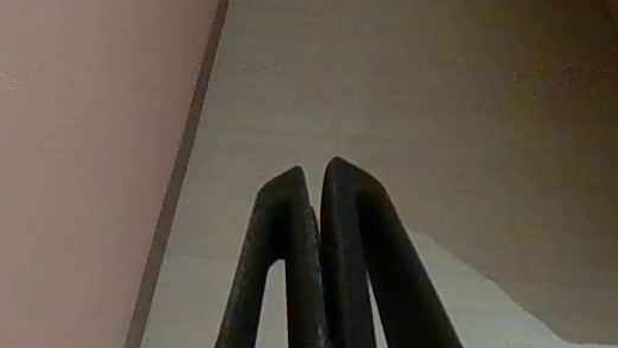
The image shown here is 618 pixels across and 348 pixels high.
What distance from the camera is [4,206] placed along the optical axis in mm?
617

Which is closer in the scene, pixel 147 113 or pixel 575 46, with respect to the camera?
pixel 147 113

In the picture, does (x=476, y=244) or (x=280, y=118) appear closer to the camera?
(x=476, y=244)

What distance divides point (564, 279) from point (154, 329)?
617 millimetres

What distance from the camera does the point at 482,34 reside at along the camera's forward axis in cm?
172.2

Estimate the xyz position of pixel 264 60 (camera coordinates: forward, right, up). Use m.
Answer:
(1.606, -0.094, 0.230)

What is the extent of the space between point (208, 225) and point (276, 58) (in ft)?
1.64

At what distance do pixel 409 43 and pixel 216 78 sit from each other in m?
0.42

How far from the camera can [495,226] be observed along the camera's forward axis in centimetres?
127.6

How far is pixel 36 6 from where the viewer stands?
2.168 feet

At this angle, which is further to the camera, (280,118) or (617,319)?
(280,118)

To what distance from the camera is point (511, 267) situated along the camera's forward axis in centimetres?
120.9

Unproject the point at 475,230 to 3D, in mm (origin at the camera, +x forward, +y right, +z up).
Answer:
(1267, 262, -91)

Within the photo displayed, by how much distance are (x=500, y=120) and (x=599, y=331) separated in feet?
1.61

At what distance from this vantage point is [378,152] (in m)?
1.40

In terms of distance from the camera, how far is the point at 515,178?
4.488ft

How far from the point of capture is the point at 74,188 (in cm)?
78.7

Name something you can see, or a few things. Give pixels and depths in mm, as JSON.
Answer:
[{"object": "pale floor", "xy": [439, 24], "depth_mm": 1741}]
